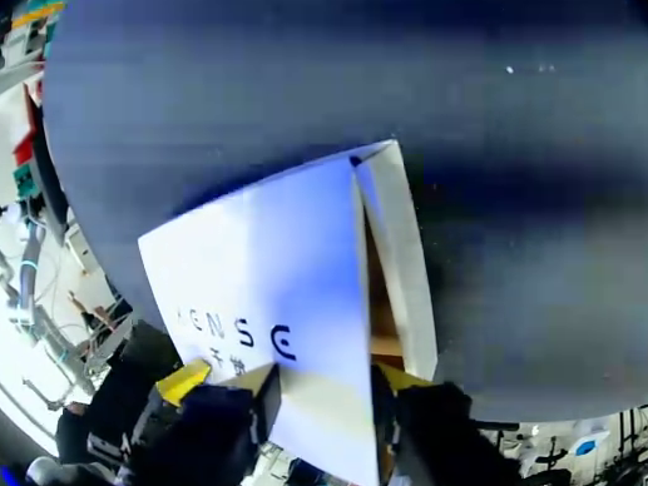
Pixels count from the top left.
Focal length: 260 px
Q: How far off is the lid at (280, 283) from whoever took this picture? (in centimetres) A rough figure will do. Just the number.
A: 9
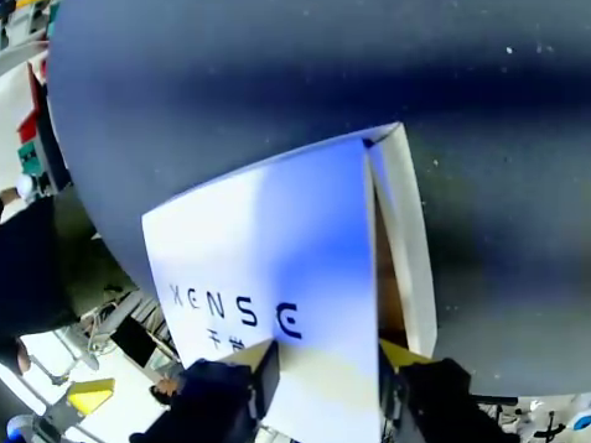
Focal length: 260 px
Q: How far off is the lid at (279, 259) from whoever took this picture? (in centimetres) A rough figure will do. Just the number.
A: 10
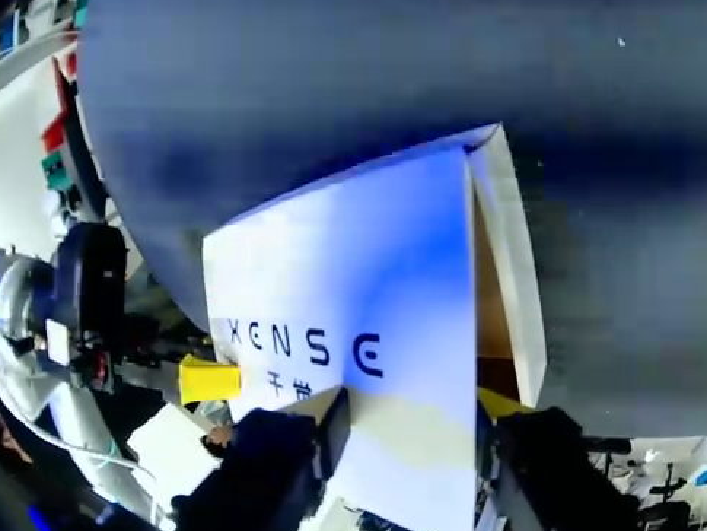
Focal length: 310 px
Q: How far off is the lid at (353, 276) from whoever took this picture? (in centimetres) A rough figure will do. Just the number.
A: 11
